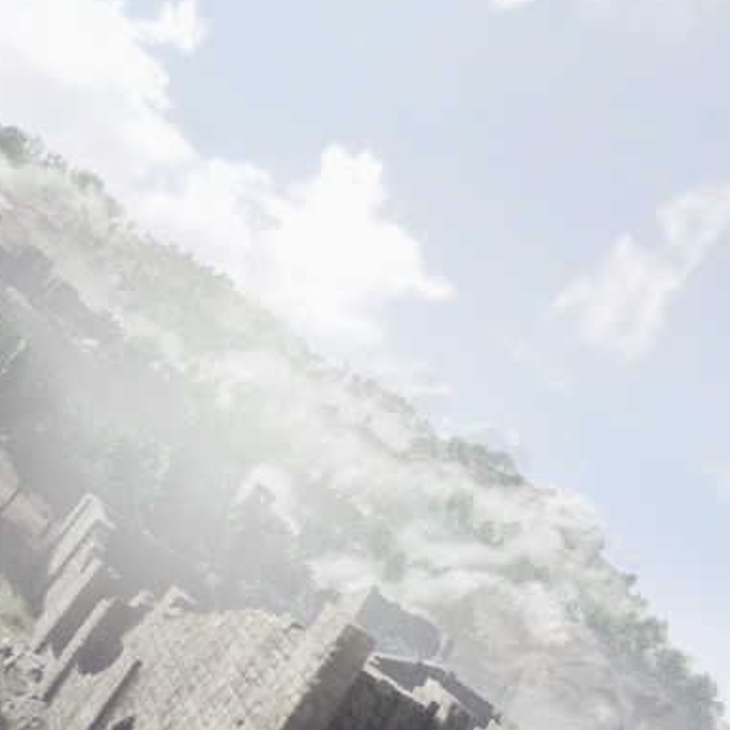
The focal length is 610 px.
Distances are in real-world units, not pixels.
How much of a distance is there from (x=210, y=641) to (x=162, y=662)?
2.84 m

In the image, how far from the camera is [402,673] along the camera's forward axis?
3189 cm

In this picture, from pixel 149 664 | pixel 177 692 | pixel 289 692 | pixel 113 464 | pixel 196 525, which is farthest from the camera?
pixel 196 525

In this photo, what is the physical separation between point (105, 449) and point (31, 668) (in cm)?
2545

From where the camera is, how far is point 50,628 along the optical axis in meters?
31.7

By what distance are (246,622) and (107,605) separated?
11.2 m

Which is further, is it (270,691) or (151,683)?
(151,683)

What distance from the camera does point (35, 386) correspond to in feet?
156

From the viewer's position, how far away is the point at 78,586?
32.6 metres

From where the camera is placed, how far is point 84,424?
51.5m

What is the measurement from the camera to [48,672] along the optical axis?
28573 millimetres

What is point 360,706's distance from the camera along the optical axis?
19.1 metres

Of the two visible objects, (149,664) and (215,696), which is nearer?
(215,696)

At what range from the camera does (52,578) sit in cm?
3616

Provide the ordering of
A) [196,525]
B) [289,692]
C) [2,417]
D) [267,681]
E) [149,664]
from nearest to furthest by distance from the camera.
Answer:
[289,692]
[267,681]
[149,664]
[2,417]
[196,525]

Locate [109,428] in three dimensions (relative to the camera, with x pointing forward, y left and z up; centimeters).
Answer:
(5241, 2323, -573)

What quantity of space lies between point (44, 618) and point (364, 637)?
24926 mm

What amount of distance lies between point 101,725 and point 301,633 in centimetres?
1093

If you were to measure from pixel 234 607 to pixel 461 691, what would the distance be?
3811 cm

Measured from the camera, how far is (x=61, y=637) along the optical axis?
3191cm

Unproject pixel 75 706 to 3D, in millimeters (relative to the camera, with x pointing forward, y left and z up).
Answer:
(25701, 12628, -14661)

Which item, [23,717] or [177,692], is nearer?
[177,692]

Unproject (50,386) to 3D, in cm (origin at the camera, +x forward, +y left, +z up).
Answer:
(4825, 2675, -188)
